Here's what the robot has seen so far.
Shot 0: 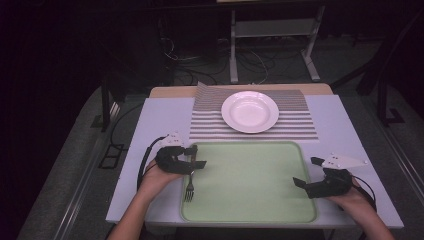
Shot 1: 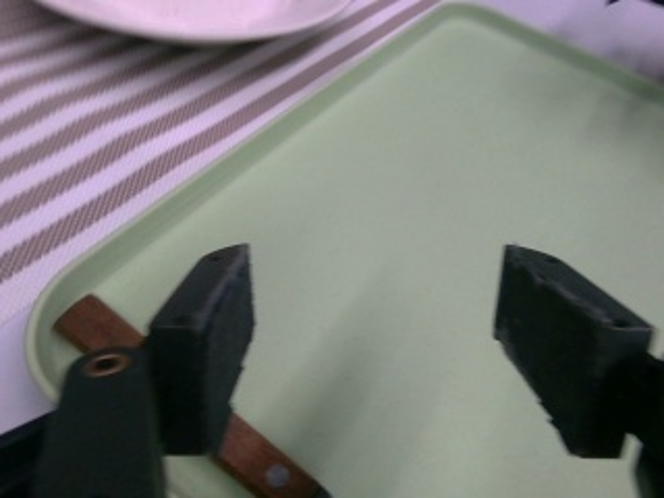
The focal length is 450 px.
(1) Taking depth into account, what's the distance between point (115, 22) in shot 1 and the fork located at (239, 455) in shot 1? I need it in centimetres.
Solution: The estimated distance from the fork located at (239, 455) in shot 1 to point (115, 22) in shot 1 is 20.6 cm.
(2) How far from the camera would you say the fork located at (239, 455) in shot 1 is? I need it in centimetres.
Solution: The estimated depth of the fork located at (239, 455) in shot 1 from the camera is 13.0 cm.
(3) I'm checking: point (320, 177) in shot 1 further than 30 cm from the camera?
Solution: no
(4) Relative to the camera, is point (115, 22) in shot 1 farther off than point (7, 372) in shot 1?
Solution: yes
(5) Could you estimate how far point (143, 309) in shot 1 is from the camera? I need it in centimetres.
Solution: The distance between the lens and point (143, 309) in shot 1 is 16.4 cm.
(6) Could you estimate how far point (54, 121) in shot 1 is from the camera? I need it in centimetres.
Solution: The distance from the camera to point (54, 121) in shot 1 is 21.6 cm.
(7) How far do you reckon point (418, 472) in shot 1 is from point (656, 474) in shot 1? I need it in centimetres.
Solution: As the crow flies, point (418, 472) in shot 1 to point (656, 474) in shot 1 is 9.4 cm.
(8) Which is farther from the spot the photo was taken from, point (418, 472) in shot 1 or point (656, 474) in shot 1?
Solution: Comparing point (656, 474) in shot 1 and point (418, 472) in shot 1, the more distant object is point (418, 472) in shot 1.
